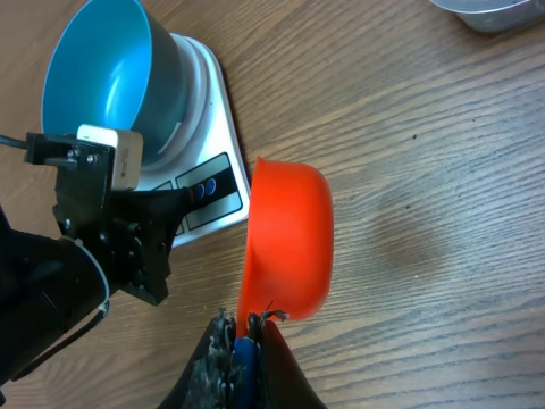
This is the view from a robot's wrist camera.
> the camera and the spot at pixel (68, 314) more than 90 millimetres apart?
yes
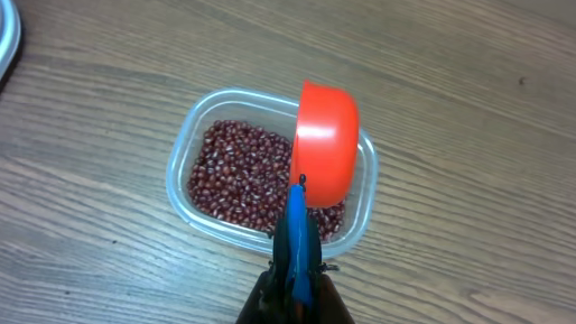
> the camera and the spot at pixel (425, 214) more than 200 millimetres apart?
yes
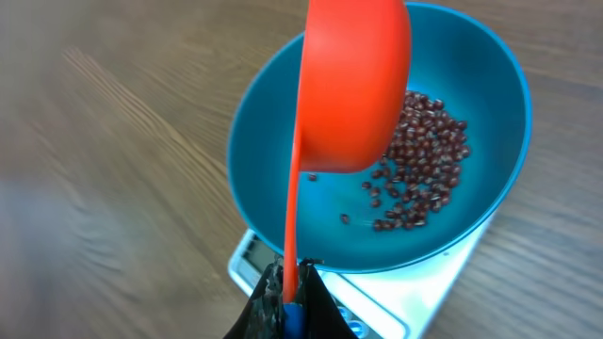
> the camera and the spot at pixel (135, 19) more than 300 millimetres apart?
yes
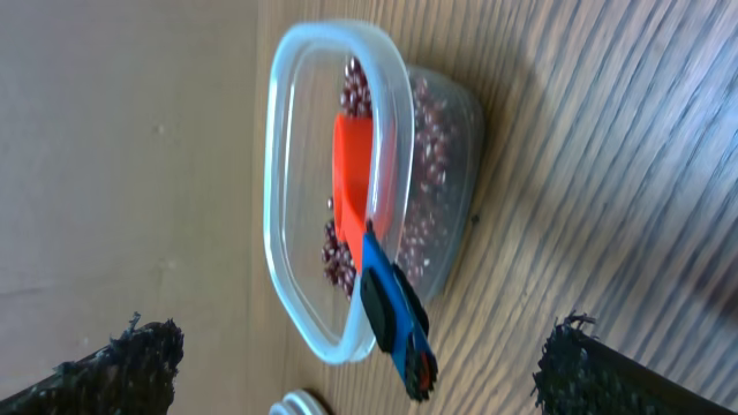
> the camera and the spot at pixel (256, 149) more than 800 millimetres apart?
no
